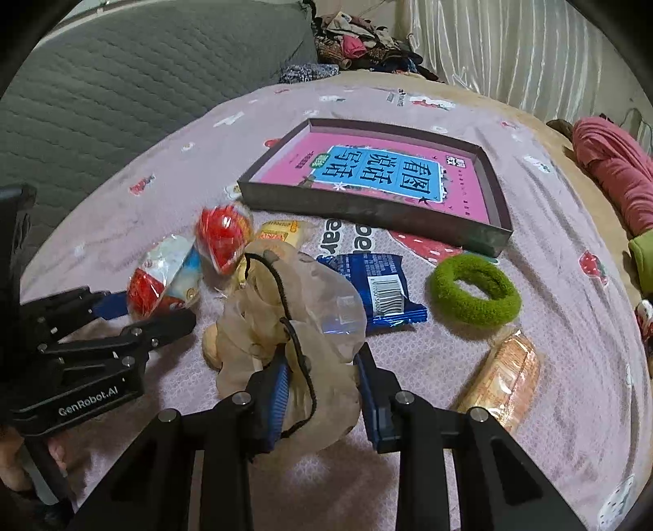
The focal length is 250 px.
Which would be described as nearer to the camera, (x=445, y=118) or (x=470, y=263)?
(x=470, y=263)

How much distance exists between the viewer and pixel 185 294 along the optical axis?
145mm

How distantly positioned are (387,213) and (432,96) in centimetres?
74.6

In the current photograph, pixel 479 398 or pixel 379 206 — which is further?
pixel 379 206

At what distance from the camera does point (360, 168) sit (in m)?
0.30

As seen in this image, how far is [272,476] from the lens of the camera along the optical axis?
0.11 meters

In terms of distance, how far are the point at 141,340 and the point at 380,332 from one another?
0.15m

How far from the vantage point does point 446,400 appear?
130 millimetres

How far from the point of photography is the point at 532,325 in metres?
0.15

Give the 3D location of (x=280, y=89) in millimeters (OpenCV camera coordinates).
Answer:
(-150, -673, 658)

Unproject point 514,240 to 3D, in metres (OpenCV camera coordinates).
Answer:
(0.210, -0.050, 0.215)

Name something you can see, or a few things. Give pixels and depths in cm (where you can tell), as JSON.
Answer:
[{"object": "green hair scrunchie", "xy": [474, 291]}, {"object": "pink book", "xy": [380, 172], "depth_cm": 29.8}, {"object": "shallow dark box", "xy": [368, 209], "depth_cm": 23.5}, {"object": "black cord", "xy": [294, 327]}, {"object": "blue snack wrapper", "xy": [380, 286], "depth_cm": 16.3}, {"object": "orange wrapped snack", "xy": [505, 376], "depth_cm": 11.3}]

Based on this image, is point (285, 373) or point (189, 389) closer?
point (285, 373)

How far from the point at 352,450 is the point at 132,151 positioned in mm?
782

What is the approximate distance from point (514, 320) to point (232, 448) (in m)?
0.21

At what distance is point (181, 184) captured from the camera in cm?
31.5

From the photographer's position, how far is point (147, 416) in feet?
0.42

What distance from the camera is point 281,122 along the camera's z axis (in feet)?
1.43
